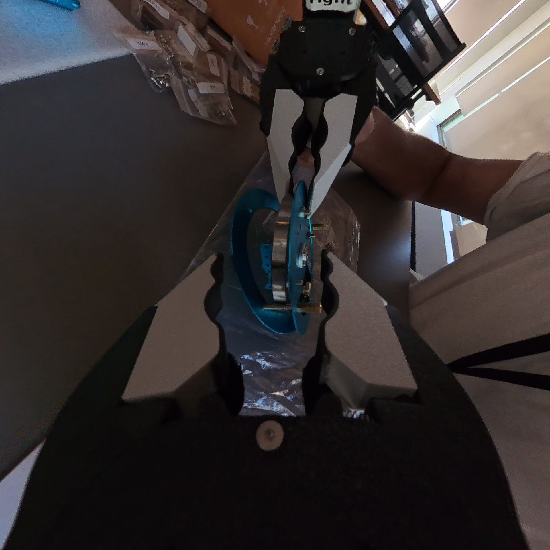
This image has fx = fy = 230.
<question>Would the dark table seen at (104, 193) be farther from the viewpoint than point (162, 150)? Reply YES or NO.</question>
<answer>NO</answer>
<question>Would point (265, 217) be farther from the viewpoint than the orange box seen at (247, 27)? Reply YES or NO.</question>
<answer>NO</answer>
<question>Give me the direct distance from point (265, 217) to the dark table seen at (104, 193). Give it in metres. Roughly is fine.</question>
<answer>About 0.13 metres apart.</answer>
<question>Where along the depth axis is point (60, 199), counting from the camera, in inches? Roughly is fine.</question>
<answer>I'd estimate 5 inches.</answer>
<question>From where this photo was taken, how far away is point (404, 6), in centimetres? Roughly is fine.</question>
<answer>It's 291 centimetres away.</answer>
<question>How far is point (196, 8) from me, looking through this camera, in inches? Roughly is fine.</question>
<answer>The camera is 11 inches from point (196, 8).</answer>
